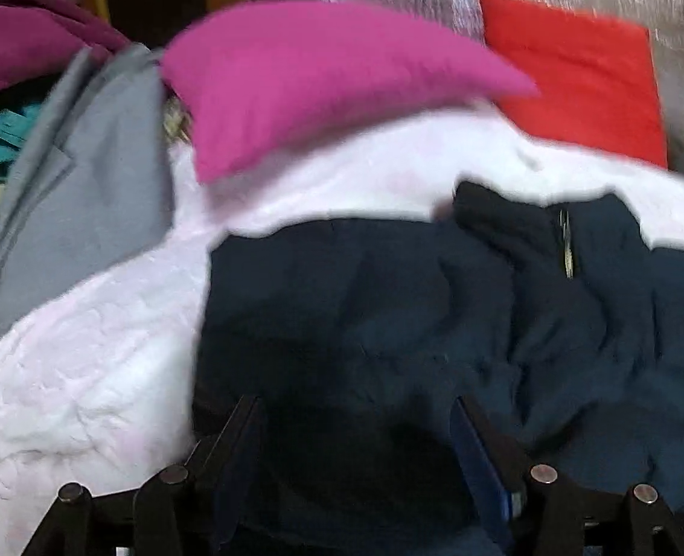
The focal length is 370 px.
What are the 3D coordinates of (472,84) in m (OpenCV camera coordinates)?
(0.138, -0.213, 0.346)

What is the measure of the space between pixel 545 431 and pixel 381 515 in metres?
0.078

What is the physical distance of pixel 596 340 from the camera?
0.498 feet

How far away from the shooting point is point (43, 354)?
0.827 ft

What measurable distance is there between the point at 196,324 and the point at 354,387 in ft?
0.485

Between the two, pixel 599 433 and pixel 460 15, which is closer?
pixel 599 433

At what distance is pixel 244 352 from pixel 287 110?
0.210 meters

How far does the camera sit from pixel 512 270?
0.215 m

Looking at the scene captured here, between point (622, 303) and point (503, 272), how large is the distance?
2.99 inches

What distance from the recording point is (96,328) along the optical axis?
27.1 cm

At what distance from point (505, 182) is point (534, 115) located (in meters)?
0.257

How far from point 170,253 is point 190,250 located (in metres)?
0.023

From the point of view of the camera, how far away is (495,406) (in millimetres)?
144

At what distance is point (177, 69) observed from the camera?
0.353 meters

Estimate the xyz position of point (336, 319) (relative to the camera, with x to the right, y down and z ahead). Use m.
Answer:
(-0.003, 0.021, 0.186)

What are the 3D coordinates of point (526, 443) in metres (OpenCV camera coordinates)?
(0.077, 0.069, 0.131)

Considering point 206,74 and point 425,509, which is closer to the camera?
point 425,509

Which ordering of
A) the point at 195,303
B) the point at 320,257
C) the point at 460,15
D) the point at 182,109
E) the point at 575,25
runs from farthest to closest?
the point at 460,15, the point at 575,25, the point at 182,109, the point at 195,303, the point at 320,257

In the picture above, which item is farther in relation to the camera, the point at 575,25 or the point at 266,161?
the point at 575,25

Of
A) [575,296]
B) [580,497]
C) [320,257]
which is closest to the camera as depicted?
[580,497]

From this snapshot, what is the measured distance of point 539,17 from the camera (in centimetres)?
53.0

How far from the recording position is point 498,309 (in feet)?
0.597

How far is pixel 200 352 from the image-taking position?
0.182 m
